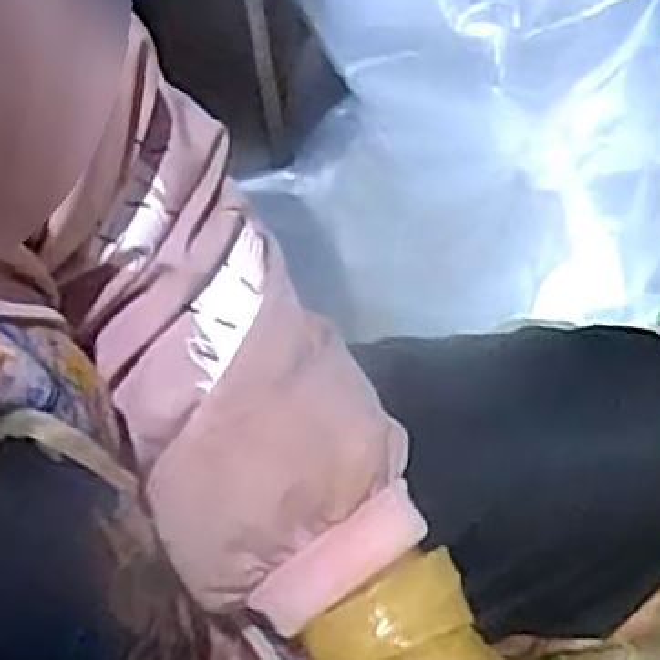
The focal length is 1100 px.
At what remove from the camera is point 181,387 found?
0.387m

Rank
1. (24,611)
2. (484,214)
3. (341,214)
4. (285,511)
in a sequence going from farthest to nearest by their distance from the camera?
(484,214), (341,214), (285,511), (24,611)

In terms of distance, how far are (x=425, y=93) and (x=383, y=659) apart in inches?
18.91

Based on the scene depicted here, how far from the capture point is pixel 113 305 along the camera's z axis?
379 mm

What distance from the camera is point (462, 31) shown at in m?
0.786

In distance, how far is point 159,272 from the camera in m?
0.376

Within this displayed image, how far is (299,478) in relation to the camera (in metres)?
0.367

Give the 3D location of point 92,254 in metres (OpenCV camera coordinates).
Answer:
(-0.073, -0.024, 0.359)

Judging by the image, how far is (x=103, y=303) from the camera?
1.236 ft

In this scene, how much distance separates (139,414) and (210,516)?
1.75 inches

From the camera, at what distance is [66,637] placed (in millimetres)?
297

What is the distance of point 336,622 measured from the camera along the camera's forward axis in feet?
1.254

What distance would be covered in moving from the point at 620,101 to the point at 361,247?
0.815 feet

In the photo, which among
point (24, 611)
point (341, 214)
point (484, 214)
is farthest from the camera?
point (484, 214)

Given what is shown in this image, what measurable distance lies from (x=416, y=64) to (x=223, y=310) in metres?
0.434

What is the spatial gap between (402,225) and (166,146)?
1.175 ft

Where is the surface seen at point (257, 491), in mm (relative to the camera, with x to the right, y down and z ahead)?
(-23, 53, 364)

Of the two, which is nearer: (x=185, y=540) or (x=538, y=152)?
(x=185, y=540)

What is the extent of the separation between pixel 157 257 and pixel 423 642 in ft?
0.518

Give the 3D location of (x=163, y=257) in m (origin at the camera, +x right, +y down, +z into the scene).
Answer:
(-0.054, -0.024, 0.373)

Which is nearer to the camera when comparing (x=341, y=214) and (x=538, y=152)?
(x=341, y=214)

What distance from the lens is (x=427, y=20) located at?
77.8cm

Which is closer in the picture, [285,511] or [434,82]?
[285,511]
